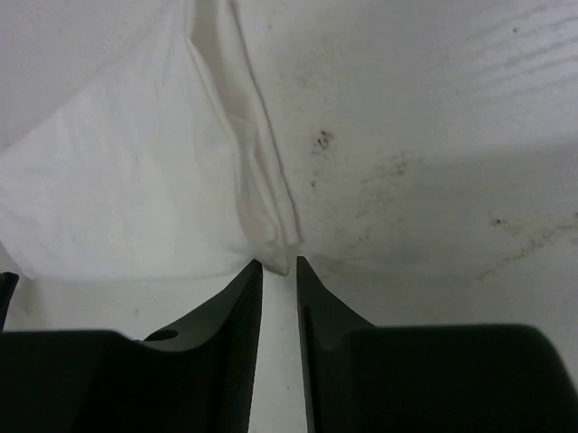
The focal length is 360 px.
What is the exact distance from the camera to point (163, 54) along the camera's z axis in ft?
0.598

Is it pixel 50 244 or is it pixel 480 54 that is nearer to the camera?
pixel 480 54

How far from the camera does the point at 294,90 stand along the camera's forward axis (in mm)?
143

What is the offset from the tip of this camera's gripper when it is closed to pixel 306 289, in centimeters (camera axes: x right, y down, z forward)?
(1.0, 0.2, -4.2)

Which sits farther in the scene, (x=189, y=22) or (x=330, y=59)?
(x=189, y=22)

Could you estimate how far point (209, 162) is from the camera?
174 mm

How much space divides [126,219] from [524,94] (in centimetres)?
22.4

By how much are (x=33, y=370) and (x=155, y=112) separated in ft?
0.604

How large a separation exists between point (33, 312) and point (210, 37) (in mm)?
402

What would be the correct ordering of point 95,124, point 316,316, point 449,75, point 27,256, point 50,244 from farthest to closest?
point 27,256 → point 50,244 → point 95,124 → point 449,75 → point 316,316

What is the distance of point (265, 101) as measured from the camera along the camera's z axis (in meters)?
0.153

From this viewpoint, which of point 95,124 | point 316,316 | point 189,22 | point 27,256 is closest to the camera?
point 316,316

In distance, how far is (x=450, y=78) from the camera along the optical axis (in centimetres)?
11.0

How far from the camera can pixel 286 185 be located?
156 mm

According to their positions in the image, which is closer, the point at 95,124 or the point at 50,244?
the point at 95,124

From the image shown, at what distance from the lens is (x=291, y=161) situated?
0.152 m

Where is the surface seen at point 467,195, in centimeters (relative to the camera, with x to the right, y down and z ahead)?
(5.7, -0.8, 11.4)

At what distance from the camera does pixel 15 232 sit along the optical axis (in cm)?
37.7

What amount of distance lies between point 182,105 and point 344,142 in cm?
9.1

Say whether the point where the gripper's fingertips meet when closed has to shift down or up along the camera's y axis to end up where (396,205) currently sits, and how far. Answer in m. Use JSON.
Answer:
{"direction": "up", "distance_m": 0.025}

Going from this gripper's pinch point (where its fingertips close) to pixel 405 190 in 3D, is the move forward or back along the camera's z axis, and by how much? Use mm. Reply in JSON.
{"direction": "back", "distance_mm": 23}

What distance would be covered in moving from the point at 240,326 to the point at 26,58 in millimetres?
315

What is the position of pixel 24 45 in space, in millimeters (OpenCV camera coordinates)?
(-208, -137, 275)

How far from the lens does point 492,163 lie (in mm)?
108

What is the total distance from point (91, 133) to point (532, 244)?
0.849 feet

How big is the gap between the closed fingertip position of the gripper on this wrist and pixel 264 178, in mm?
40

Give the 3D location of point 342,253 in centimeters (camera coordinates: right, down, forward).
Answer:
(2.1, 1.4, 14.6)
